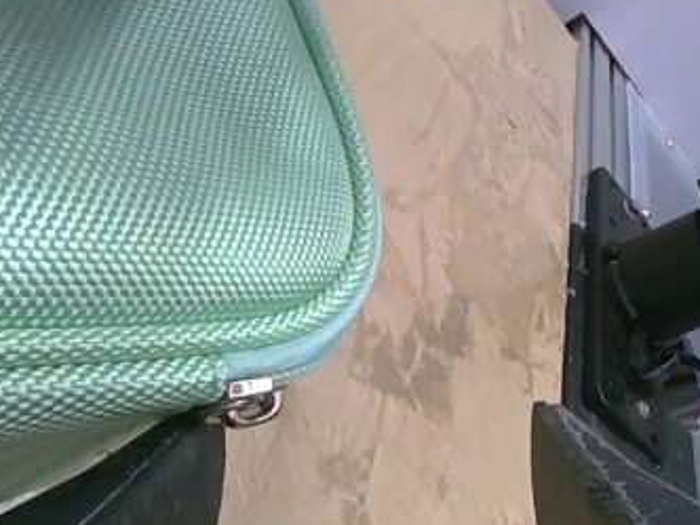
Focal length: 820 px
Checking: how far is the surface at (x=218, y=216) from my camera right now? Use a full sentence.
From the viewpoint of this photo, the surface at (x=218, y=216) is 0.124m away.
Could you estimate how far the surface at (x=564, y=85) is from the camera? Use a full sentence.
The surface at (x=564, y=85) has a depth from the camera of 0.584m.
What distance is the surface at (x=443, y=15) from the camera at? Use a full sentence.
In this image, the depth of the surface at (x=443, y=15) is roughly 0.471m.
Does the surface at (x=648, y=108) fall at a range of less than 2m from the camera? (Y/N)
Y
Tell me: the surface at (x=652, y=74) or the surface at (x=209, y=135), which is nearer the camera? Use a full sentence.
The nearer to the camera, of the surface at (x=652, y=74) and the surface at (x=209, y=135), is the surface at (x=209, y=135).
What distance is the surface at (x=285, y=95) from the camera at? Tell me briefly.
The depth of the surface at (x=285, y=95) is 0.153m.
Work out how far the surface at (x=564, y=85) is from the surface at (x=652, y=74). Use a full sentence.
The surface at (x=652, y=74) lies at a distance from the surface at (x=564, y=85) of about 0.160m.
